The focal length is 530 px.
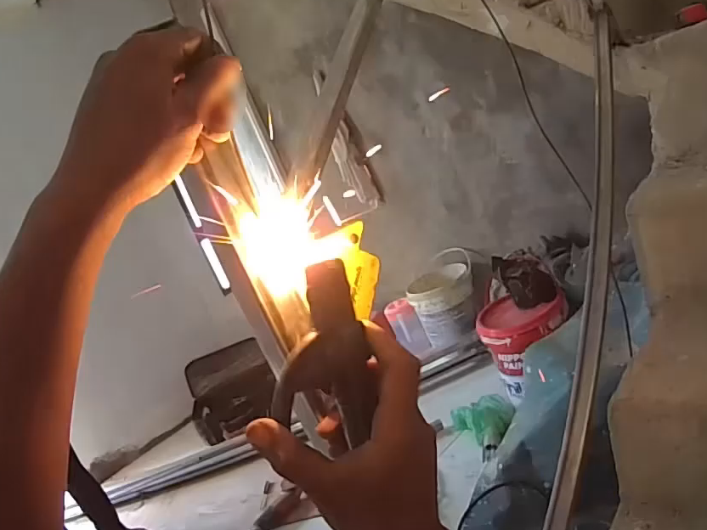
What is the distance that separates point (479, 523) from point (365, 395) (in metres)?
1.152

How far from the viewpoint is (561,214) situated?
1.979 metres

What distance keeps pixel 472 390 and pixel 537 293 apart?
2.000 ft

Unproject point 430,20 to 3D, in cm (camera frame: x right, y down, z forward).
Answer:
(33.1, -105.7, 207.0)

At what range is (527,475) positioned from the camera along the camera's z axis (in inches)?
47.53

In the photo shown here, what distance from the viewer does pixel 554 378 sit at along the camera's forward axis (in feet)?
4.033

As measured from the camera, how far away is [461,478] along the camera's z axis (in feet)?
5.108

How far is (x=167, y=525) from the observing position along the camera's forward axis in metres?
1.988

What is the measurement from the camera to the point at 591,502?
4.213ft

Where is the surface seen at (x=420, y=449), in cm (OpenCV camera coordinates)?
(4.3, 11.8, 31.7)

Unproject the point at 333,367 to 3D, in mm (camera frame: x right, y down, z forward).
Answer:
(-13, 64, 323)

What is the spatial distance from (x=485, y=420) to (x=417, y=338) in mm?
812

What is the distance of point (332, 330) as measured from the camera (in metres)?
0.325

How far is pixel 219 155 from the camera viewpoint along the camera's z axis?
34.8 centimetres

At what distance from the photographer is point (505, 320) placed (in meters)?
1.664
